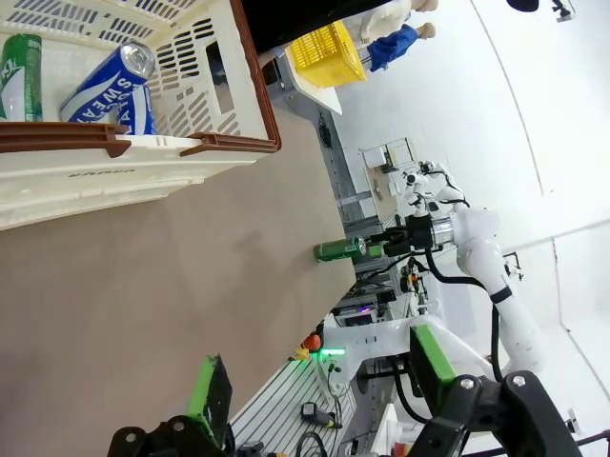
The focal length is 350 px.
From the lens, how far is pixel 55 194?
239 mm

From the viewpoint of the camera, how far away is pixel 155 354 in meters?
0.398

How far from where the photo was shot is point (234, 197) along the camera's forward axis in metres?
0.666

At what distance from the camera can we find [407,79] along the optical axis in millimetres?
3817

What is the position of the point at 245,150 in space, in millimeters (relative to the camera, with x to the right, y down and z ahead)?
(-54, -86, 341)

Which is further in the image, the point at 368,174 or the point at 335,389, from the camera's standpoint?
the point at 368,174

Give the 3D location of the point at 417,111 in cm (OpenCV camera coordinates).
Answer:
(145.7, -151.9, 388.1)

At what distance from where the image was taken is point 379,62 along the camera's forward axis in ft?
9.784

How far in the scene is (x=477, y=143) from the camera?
3.690 m

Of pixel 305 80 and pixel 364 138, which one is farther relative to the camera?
pixel 364 138

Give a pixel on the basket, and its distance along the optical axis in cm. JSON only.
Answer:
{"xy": [115, 182], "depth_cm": 29.4}

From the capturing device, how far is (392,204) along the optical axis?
2832mm

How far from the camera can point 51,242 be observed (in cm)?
30.0

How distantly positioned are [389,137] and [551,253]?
261.2 centimetres

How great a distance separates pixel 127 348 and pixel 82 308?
0.075 m

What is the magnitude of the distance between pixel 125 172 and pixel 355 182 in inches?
168.39

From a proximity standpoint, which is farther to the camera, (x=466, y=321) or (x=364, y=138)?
(x=364, y=138)

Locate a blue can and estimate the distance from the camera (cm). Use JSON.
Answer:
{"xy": [110, 86], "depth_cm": 30.6}

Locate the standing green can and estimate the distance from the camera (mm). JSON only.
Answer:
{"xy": [338, 249], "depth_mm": 926}

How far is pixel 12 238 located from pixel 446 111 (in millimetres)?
4320
